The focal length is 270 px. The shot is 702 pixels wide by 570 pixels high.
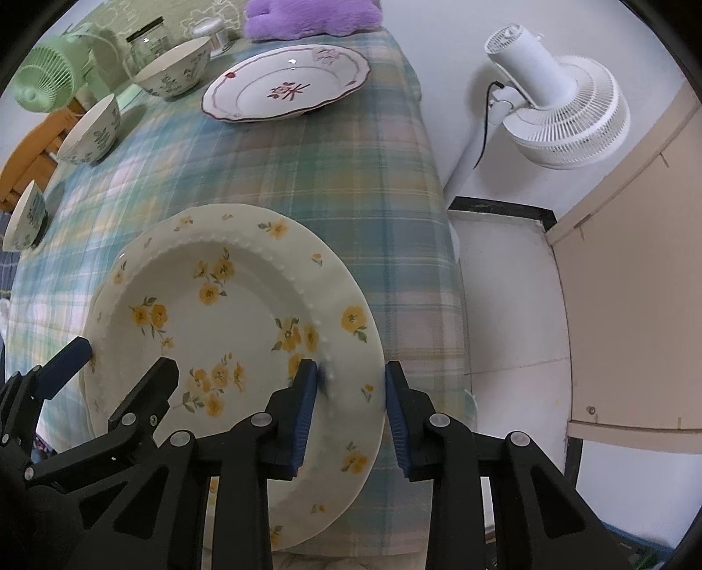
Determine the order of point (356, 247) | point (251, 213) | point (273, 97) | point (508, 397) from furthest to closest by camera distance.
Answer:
point (508, 397) > point (273, 97) > point (356, 247) > point (251, 213)

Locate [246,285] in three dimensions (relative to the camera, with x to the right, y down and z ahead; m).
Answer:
(-0.054, -0.008, 0.135)

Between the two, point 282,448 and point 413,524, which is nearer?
point 282,448

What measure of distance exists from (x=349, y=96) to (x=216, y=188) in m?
0.152

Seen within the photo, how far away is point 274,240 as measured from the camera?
0.125 m

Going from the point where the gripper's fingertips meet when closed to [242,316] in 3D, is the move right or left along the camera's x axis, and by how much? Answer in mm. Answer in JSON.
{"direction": "left", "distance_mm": 57}

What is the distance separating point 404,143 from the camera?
0.632ft

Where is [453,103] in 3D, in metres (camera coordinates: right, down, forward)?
(0.255, -0.479, 0.494)

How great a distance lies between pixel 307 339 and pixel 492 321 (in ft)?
3.062

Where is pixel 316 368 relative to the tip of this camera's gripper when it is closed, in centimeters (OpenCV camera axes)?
(-1.5, -0.8, -1.7)

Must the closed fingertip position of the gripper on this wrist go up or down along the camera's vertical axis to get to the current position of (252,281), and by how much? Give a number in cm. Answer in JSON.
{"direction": "up", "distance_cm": 4.6}

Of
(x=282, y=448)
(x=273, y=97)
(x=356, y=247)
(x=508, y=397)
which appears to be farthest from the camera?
(x=508, y=397)

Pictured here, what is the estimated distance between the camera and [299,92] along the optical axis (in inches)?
7.95

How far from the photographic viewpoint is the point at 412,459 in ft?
0.214

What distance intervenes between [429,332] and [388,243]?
6.2 centimetres

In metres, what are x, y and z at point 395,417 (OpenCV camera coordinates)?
(0.016, 0.042, 0.089)

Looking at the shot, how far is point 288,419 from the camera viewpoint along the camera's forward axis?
3.11 inches

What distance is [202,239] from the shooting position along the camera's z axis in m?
0.125

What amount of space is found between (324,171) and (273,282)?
0.336 feet

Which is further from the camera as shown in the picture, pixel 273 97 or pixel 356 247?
pixel 273 97

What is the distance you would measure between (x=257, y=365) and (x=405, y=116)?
235mm

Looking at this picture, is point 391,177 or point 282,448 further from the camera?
point 391,177

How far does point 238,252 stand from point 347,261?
0.068 meters

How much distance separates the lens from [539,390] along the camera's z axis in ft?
2.706

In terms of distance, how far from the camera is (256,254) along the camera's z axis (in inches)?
4.88

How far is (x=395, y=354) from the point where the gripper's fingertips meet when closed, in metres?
0.038

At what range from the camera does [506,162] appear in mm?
693
